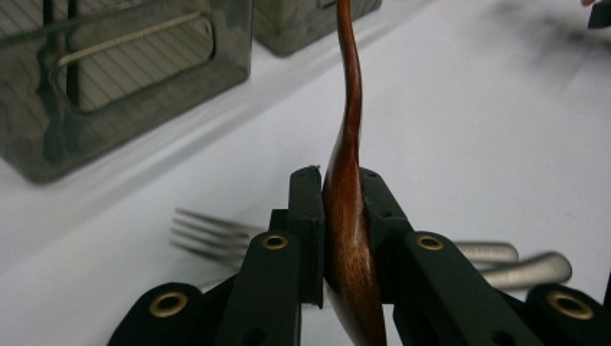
Prompt: Does the gap between the lens and the surface at (317, 265) exceed 50 mm? Answer yes or no.
Response: Yes.

Prompt: Does the gap between the lens and the metal fork seen at (209, 232) exceed 70 mm? Answer yes or no.
Response: Yes.

Prompt: Does the gap between the lens and the surface at (414, 170) exceed 400 mm? Answer yes or no.
Response: No.

Prompt: Does the gap between the lens and the brown wooden spoon seen at (348, 216) exceed 60 mm? Answer yes or no.
Response: Yes.

Prompt: Does the gap between the lens and the surface at (189, 175) exceed 130 mm? Answer yes or no.
Response: Yes.

Prompt: Does the gap between the lens and the surface at (29, 229) exceed 90 mm? Answer yes or no.
Response: Yes.

